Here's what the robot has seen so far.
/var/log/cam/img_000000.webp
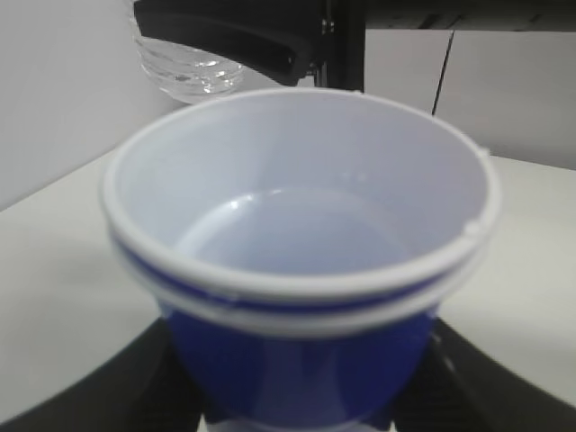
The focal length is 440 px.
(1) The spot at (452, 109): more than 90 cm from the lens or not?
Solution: no
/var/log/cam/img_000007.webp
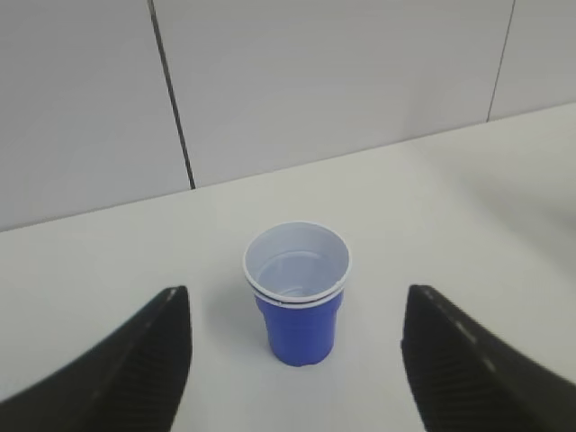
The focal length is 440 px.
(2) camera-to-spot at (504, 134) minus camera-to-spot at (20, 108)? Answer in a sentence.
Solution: Measured from the camera, the spot at (504, 134) sits behind the spot at (20, 108) by 16.8 cm.
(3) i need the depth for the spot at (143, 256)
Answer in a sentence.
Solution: The estimated depth of the spot at (143, 256) from the camera is 42.2 cm.
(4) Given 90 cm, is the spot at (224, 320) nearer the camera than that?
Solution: yes
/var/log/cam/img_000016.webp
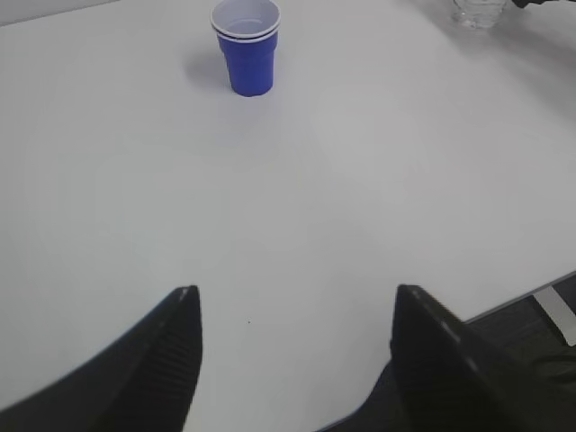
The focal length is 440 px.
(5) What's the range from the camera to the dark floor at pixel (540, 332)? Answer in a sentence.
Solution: The image puts the dark floor at pixel (540, 332) at a depth of 111.7 cm.
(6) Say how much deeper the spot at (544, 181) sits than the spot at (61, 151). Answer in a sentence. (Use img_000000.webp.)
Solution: Relative to the camera, the spot at (544, 181) is deeper than the spot at (61, 151) by 8.2 cm.
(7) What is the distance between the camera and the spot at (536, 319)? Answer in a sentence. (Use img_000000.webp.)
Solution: The range from the camera to the spot at (536, 319) is 34.2 cm.
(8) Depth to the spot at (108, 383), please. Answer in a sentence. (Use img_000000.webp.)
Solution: The spot at (108, 383) appears at a camera distance of 7.4 cm.
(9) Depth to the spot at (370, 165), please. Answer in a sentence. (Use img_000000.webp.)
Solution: The spot at (370, 165) appears at a camera distance of 11.1 cm.
